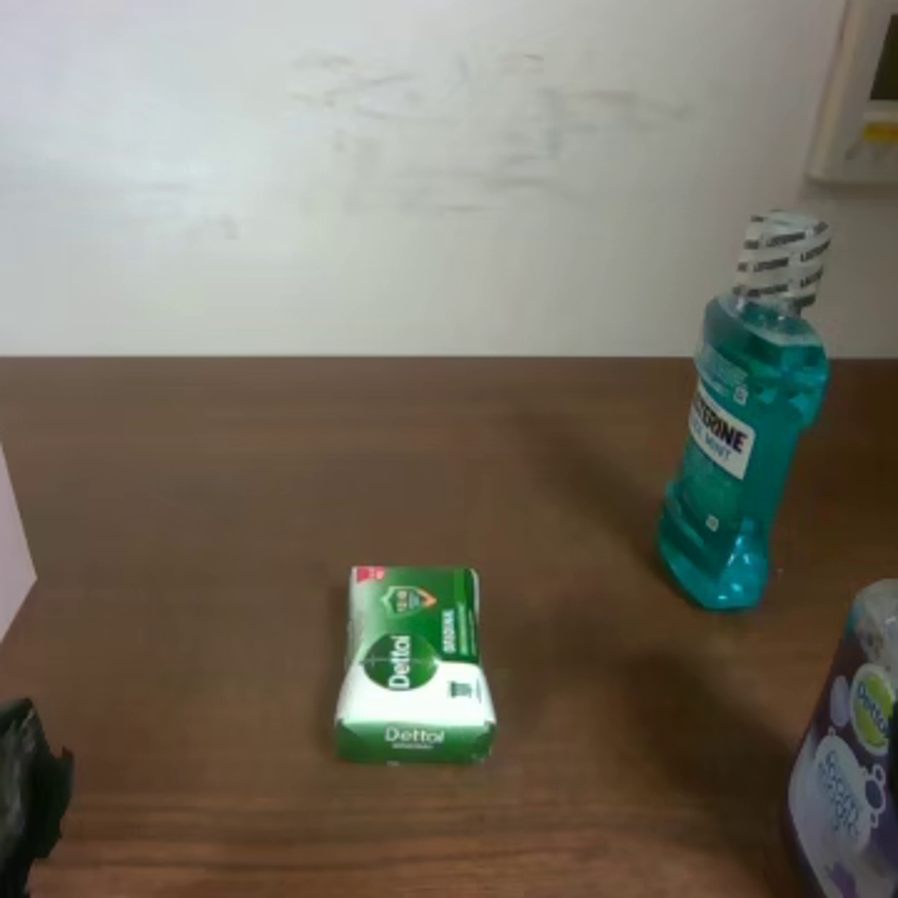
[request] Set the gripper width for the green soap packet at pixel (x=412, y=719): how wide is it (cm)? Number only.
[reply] 4.9
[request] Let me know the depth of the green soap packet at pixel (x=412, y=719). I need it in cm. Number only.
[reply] 28.4
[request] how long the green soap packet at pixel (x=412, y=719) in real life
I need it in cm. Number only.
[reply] 7.9
